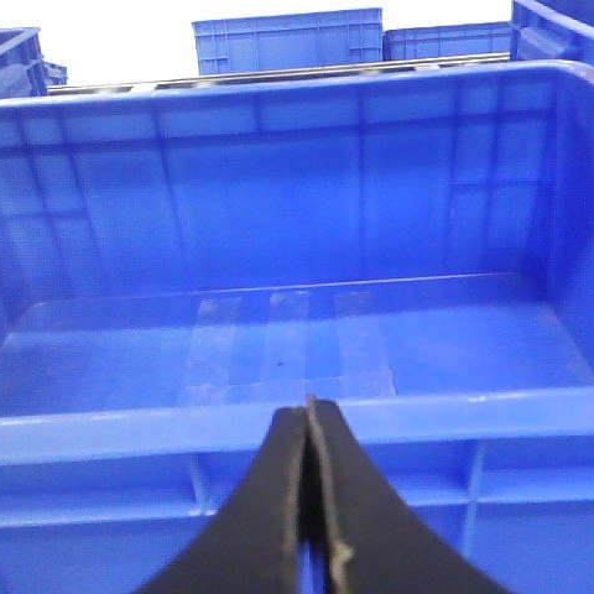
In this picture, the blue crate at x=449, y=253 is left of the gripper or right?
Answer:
right
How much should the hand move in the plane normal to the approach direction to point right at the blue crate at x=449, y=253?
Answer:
111 mm to the right and 65 mm down
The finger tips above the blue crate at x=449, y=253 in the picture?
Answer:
no
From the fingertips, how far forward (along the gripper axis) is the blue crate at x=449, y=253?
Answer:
328 mm
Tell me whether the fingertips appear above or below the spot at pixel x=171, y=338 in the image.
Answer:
below
